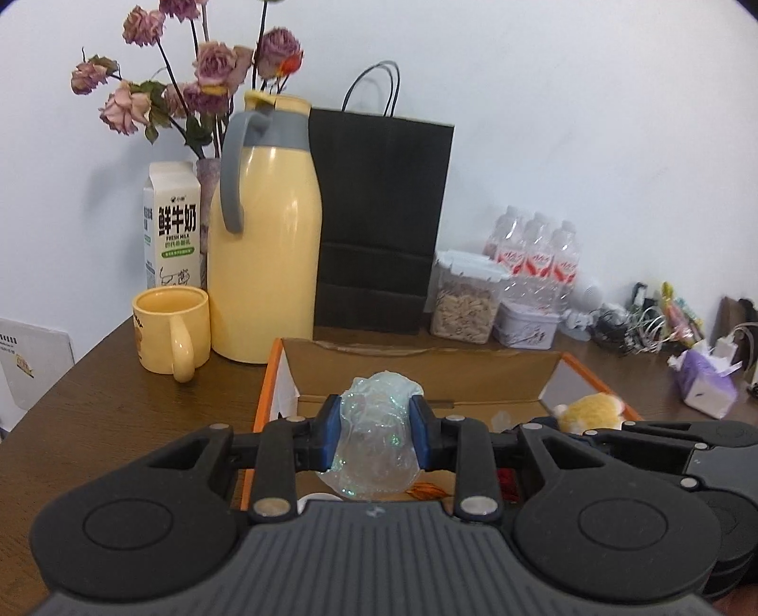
The estimated width of the food container near column 469, row 292 is 10.0 cm.
The distance of the plush toy near column 596, row 411 from the yellow mug near column 172, row 317 is about 41.0 cm.
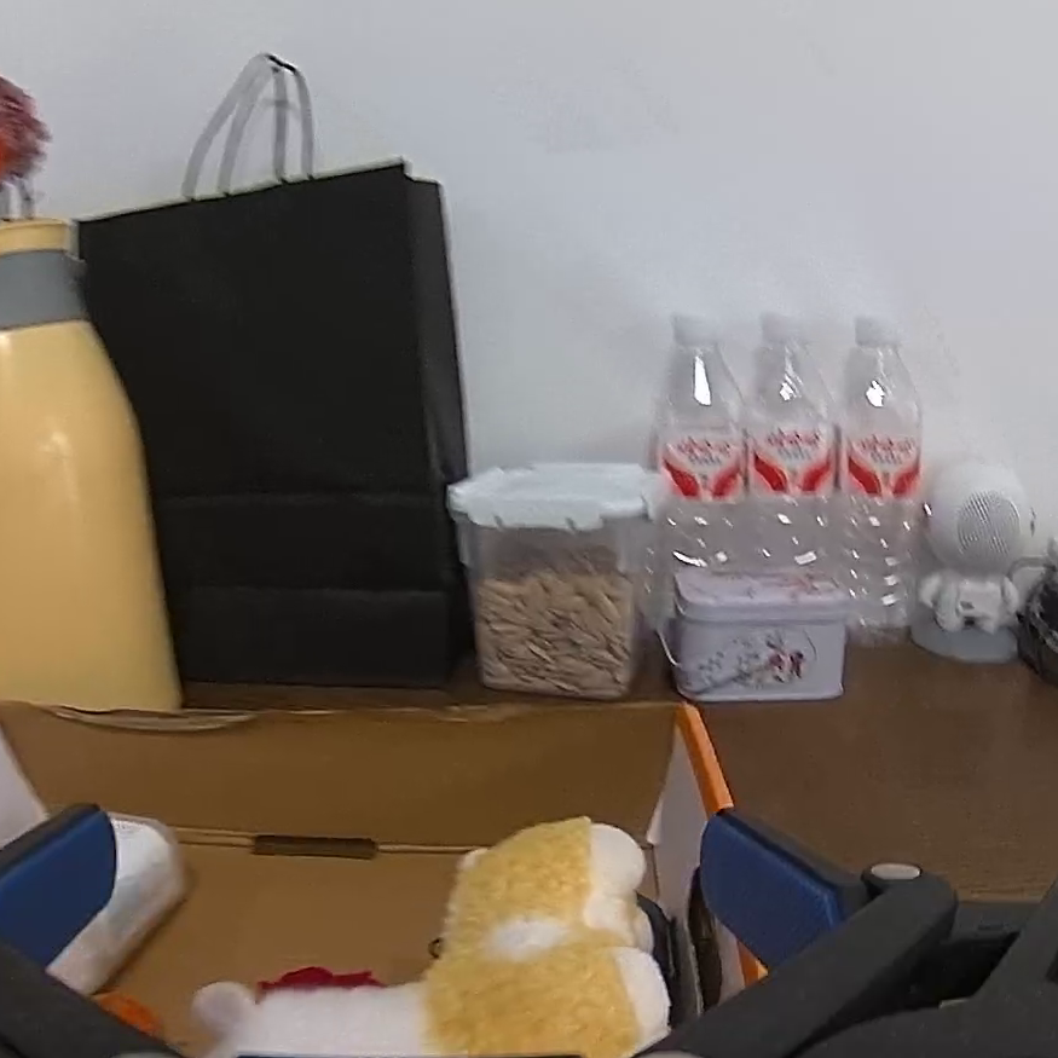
The estimated width of the box near column 743, row 636 is 7.4 cm.
The distance of the box near column 743, row 636 from the yellow-and-white plush toy near column 547, row 964 is about 36.1 cm.
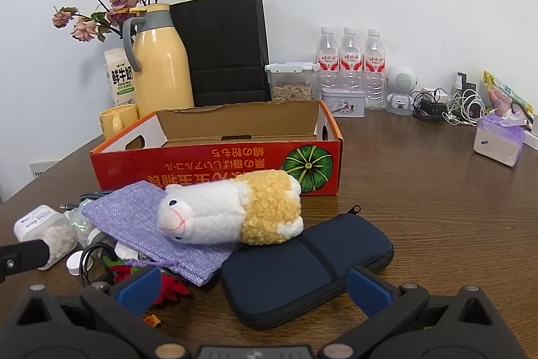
The estimated width of the plush sheep is 4.8 cm.
The distance of the plush sheep near column 256, row 207 from the black paper bag near column 221, row 30 is about 60.4 cm.
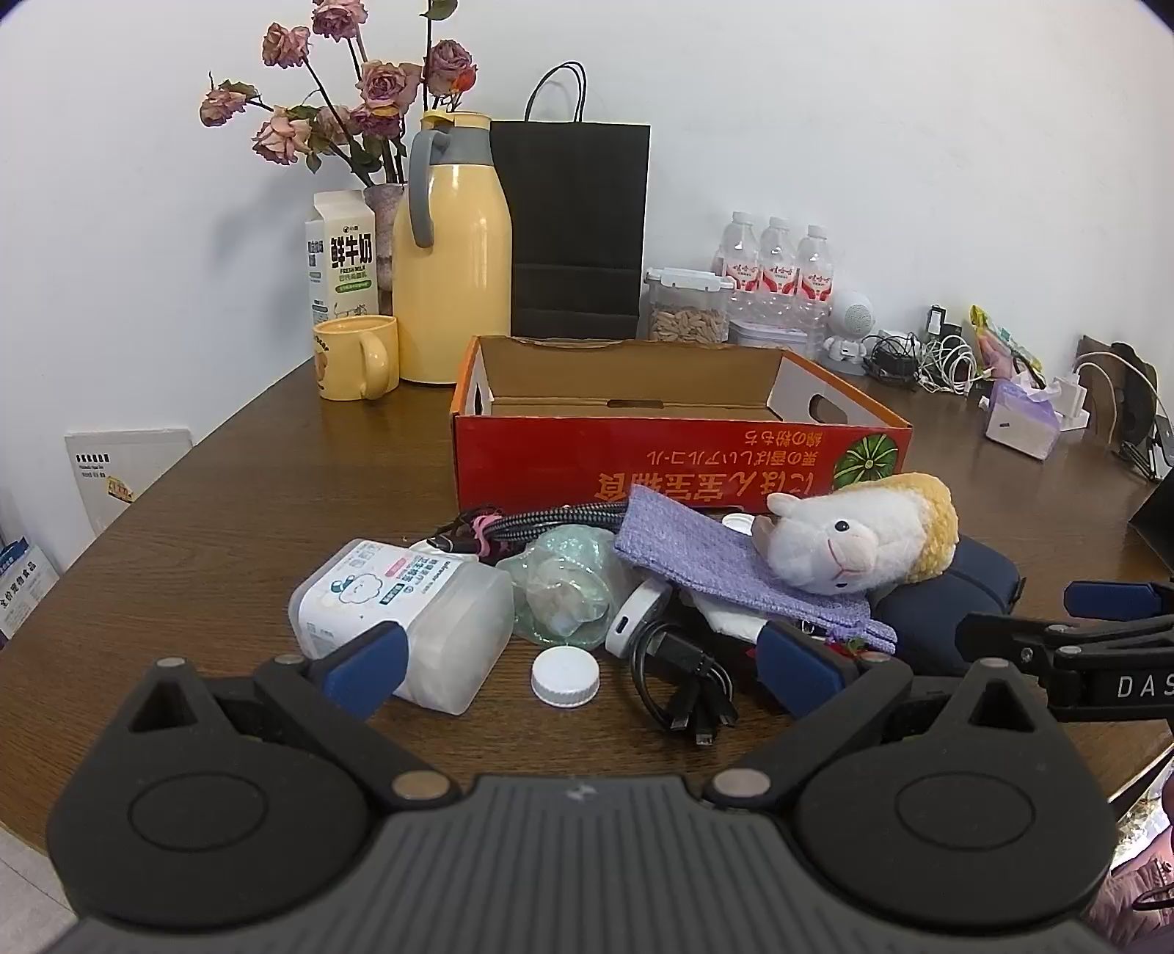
The distance of the milk carton near column 340, row 230 from the red cardboard box near column 552, row 422 is about 47.2 cm.
